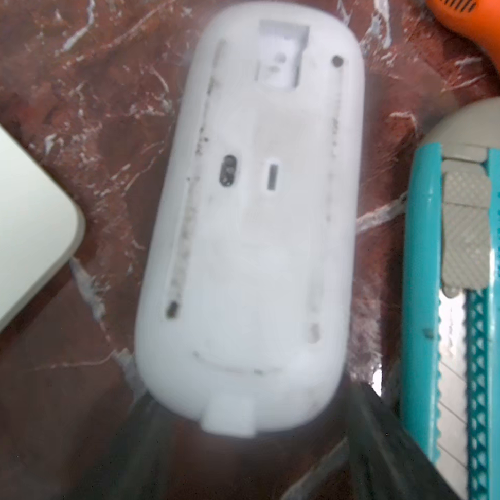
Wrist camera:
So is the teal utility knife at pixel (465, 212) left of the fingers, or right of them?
right
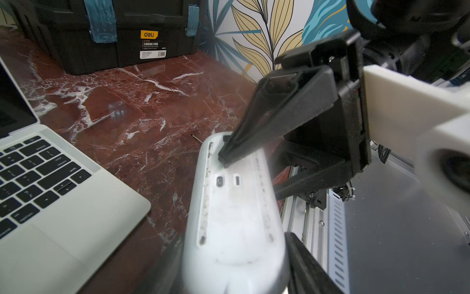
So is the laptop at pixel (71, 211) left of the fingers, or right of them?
left
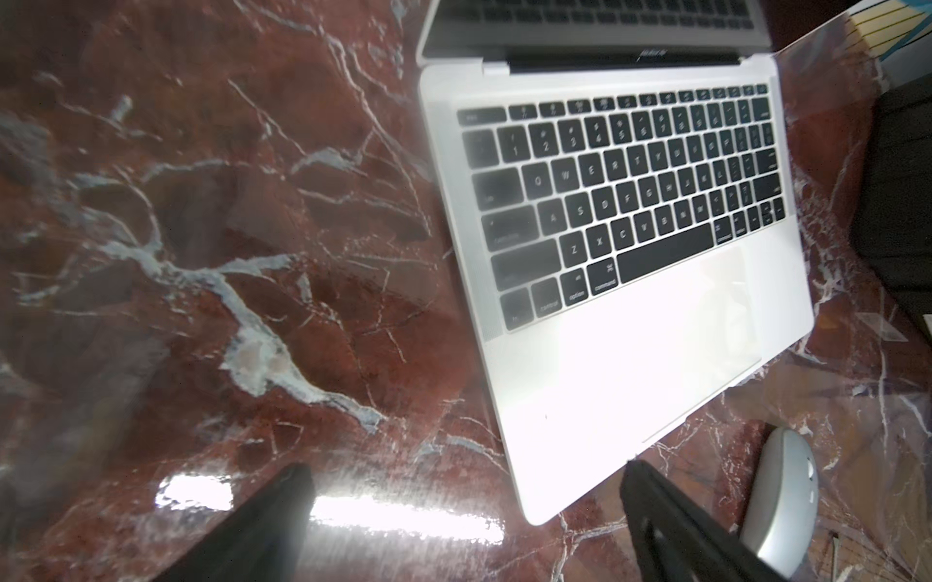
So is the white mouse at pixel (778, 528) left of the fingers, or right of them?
right
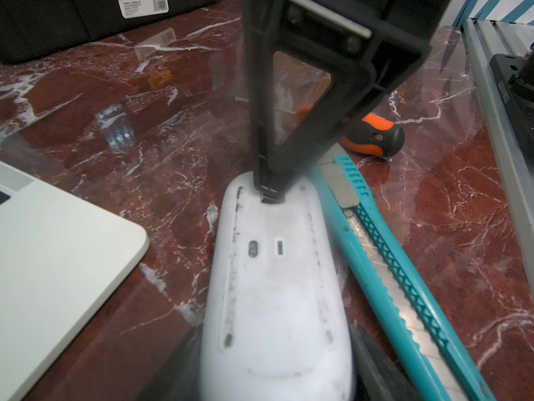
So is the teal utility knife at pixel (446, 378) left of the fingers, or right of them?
right
